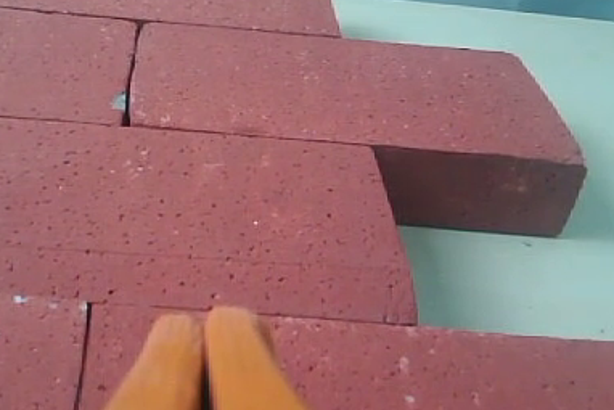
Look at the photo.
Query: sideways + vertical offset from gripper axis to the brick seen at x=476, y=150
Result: right 14 cm, down 6 cm
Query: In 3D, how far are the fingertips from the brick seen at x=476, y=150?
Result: about 32 cm
